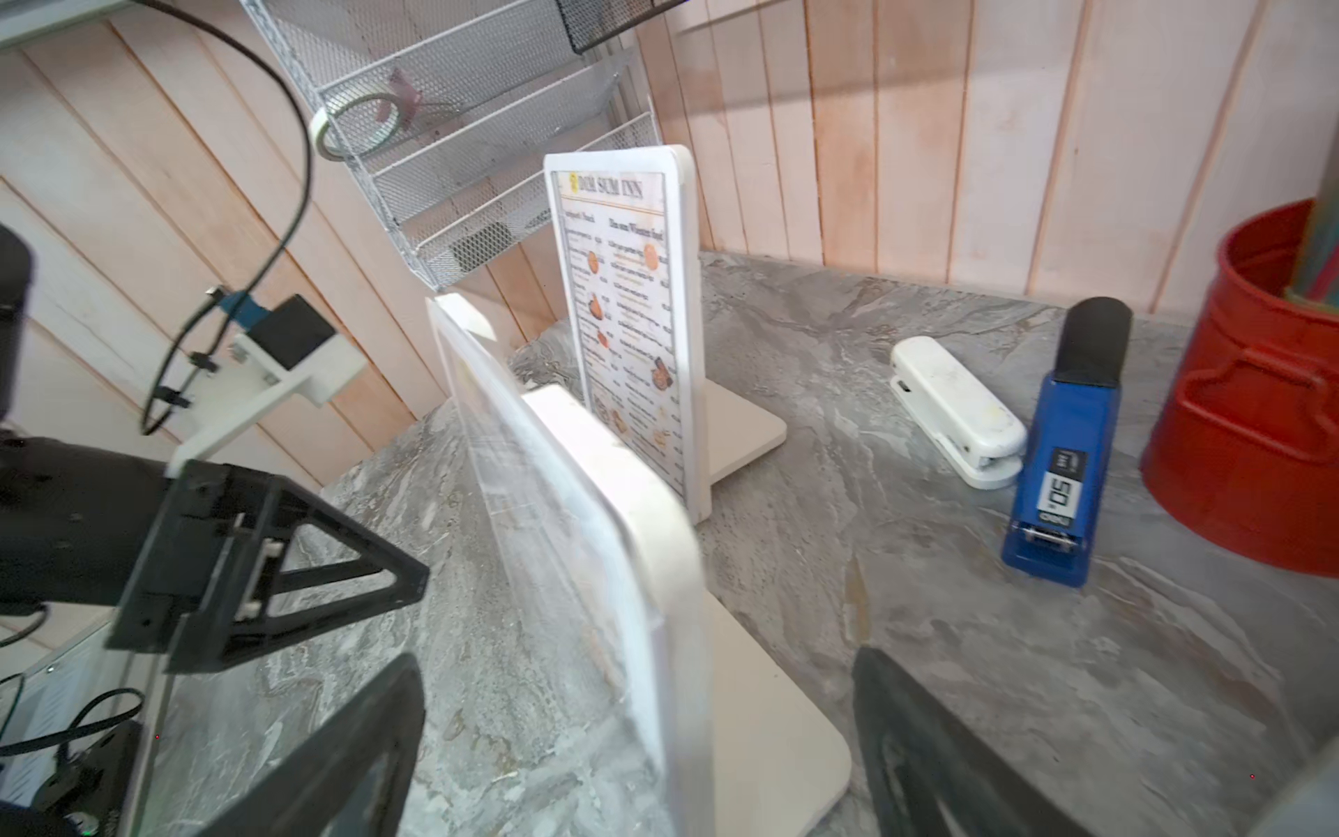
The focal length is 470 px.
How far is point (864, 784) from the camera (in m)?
0.20
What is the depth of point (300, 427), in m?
0.57
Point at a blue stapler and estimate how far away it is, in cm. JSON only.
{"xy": [1053, 524], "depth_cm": 21.7}
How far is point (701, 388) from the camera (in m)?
0.28
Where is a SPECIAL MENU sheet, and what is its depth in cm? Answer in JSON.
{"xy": [611, 204], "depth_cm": 27.7}
